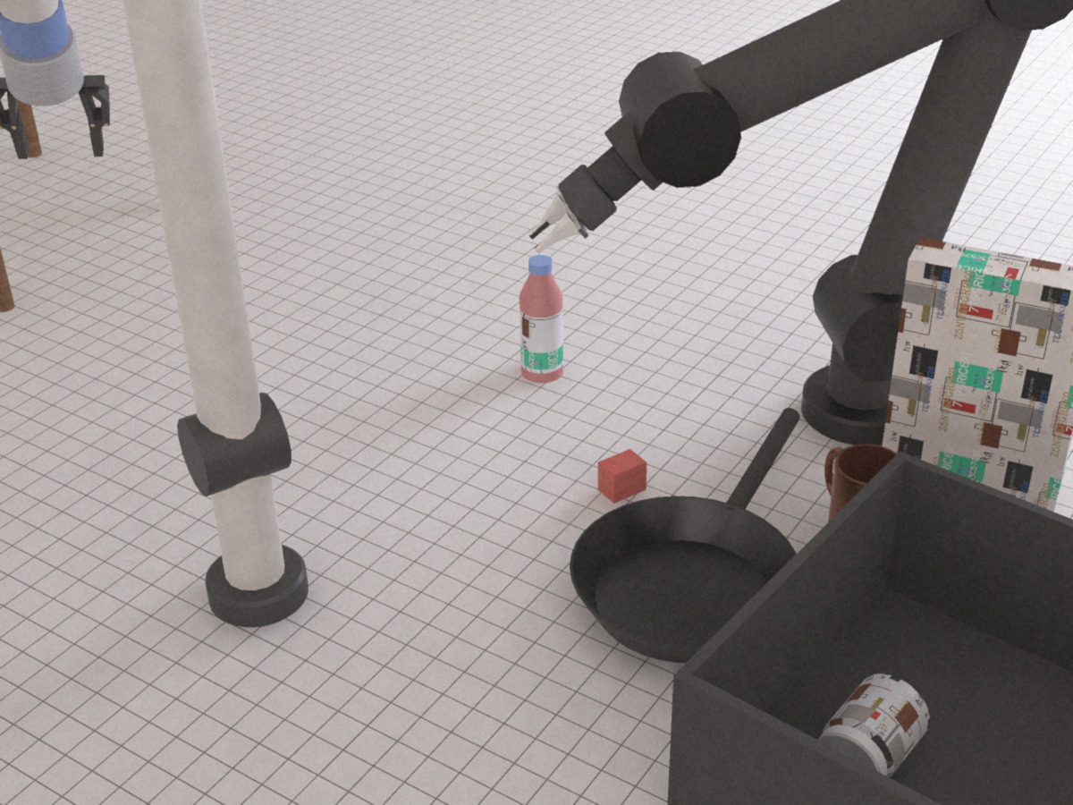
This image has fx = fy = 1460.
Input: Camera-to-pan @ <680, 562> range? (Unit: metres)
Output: From where the picture was taken, the pan @ <680, 562> is about 1.59 m away.
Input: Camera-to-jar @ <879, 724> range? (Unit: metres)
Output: From where the picture was taken, the jar @ <879, 724> is about 1.29 m away.
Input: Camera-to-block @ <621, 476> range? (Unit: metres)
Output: From where the picture was taken, the block @ <621, 476> is about 1.66 m away.
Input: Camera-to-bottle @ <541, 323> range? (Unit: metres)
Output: From where the picture was taken, the bottle @ <541, 323> is about 1.84 m away.
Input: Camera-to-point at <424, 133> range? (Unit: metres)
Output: From where the picture was taken, the point at <424, 133> is about 2.56 m away.
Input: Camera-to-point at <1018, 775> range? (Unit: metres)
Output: From where the picture was taken, the point at <1018, 775> is about 1.33 m away.
